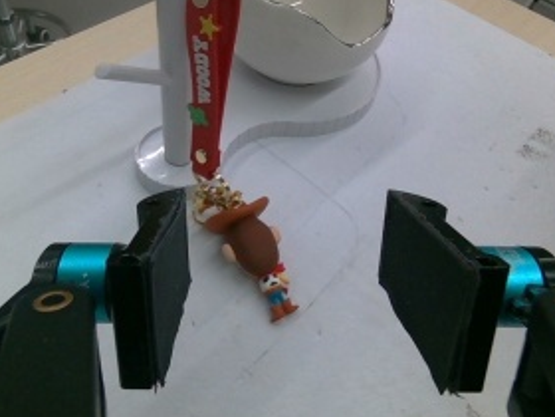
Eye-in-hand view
Of the two, the white stand near (x=173, y=114) and pixel (x=324, y=92), the farther is pixel (x=324, y=92).
From the look of it, the red strap near (x=213, y=54) is 18.6 cm from the camera.
Of the pair pixel (x=308, y=36) and pixel (x=375, y=136), the one farther out is pixel (x=375, y=136).
Along the camera's viewing axis, pixel (x=145, y=402) is 20.8 cm out.
